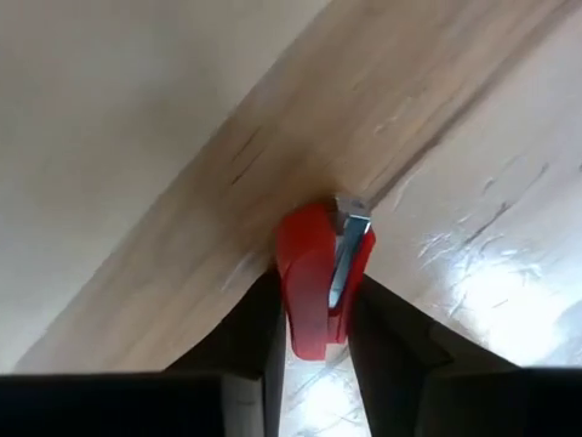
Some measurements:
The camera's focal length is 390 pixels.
- the stapler located at <314, 285> z-depth (centimetres): 8
- camera-to-spot at <410, 362> distance (centimetres): 6
- Euclidean the stapler located at <314, 285>–the spot at <502, 240> (centimetres): 7
- camera-nearest of the spot at <298, 232> and the spot at <223, 357>: spot at <223, 357>
